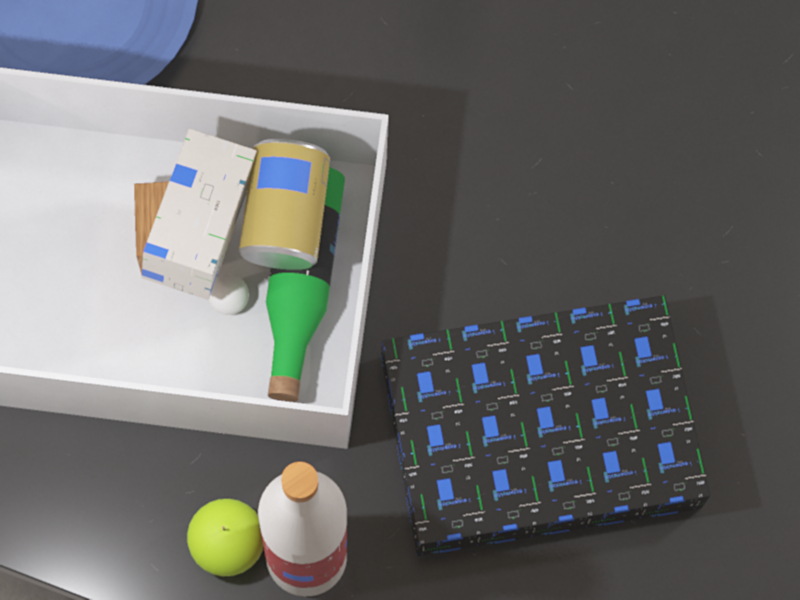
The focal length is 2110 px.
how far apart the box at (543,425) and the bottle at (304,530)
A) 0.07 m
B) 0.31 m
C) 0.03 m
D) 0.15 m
B
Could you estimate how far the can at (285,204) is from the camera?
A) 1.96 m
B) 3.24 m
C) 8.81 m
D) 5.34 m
A
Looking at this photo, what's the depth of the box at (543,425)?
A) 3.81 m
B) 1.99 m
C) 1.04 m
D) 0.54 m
B
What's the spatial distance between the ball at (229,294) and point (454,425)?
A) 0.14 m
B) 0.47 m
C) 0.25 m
C
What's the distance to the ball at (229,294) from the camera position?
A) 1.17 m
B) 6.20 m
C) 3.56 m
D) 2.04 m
D
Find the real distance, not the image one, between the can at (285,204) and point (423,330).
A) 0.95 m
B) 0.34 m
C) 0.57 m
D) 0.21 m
D
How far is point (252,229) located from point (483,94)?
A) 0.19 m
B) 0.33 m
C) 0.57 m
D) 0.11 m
B
